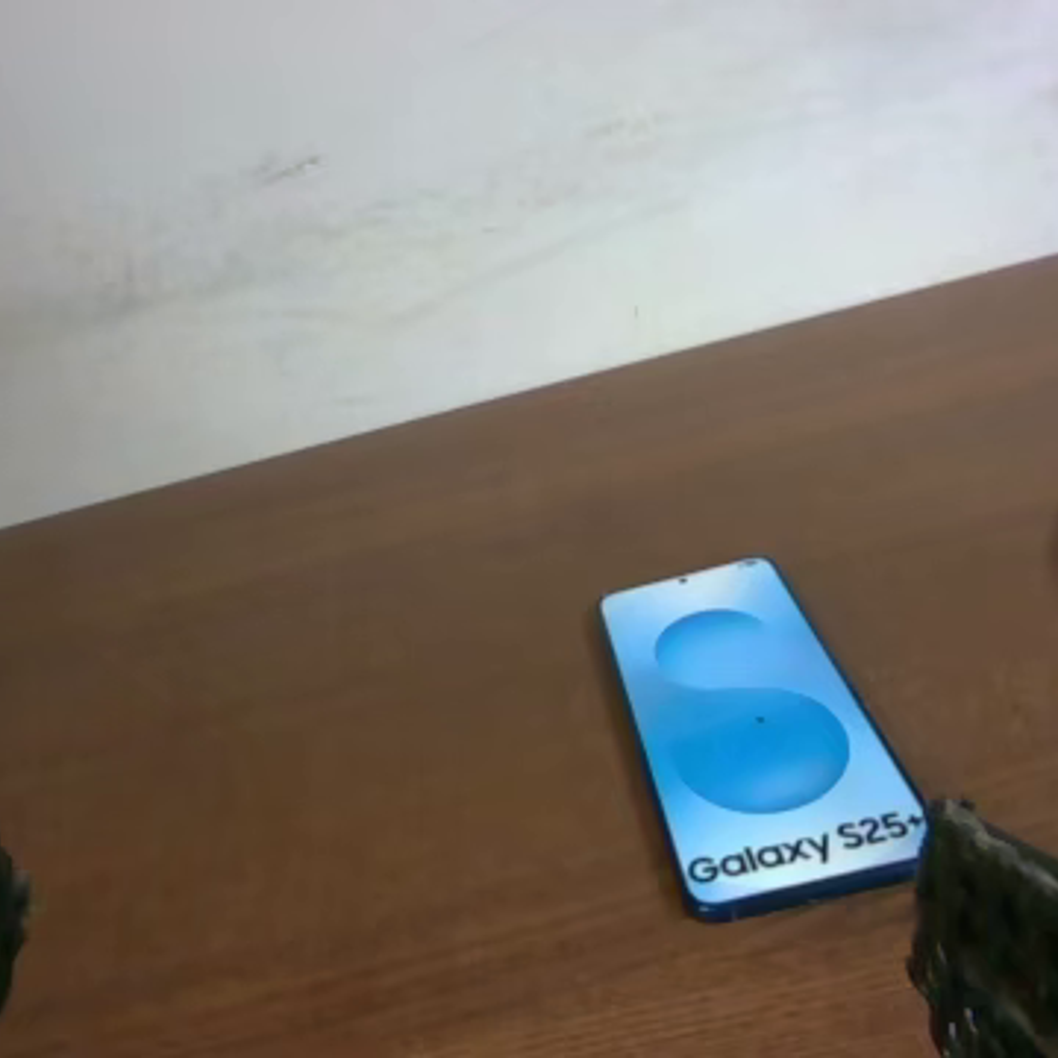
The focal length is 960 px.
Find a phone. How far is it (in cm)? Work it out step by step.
Position in the image: (786, 797)
Edge pixels: (646, 769), (863, 705)
Size in pixels = sqrt((863 - 646)**2 + (769 - 705)**2) = 226 px
True size ~ 7.5 cm
Depth = focal length * true size / size in pixels = 960 * 7.5 / 226 = 31.9 cm
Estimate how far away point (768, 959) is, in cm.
25.7
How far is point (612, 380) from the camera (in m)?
0.608
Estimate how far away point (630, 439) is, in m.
0.532
